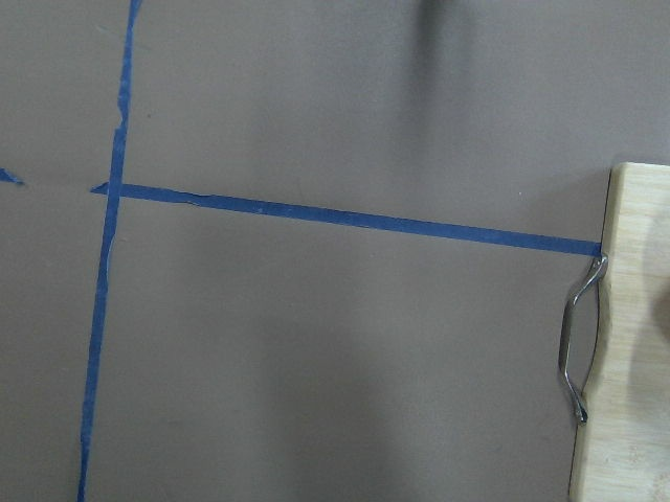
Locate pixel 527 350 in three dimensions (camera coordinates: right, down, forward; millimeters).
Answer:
(135, 72, 343)

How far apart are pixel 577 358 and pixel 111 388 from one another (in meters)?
0.344

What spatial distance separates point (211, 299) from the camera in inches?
14.24

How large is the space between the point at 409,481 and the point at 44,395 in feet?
0.941

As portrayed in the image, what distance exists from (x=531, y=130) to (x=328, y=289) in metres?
0.182

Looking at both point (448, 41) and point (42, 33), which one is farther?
point (42, 33)

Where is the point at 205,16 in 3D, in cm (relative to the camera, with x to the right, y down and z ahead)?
(-9.6, -17.2, 35.6)

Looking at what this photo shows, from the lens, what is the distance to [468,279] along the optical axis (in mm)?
345

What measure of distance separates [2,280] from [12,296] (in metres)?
0.014

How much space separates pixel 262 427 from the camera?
0.361 metres

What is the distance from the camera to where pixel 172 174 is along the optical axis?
361mm

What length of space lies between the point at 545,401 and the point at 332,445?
156 mm

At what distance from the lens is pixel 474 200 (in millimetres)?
343

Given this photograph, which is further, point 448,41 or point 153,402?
point 153,402

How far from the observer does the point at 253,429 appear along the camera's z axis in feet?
1.186

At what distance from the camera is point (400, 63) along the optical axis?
344mm

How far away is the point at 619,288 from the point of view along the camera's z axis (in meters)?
0.322

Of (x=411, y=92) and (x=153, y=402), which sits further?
(x=153, y=402)

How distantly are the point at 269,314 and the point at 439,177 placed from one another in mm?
158

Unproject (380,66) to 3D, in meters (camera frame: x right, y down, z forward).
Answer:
(0.032, -0.131, 0.346)

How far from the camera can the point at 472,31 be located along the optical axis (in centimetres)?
33.9
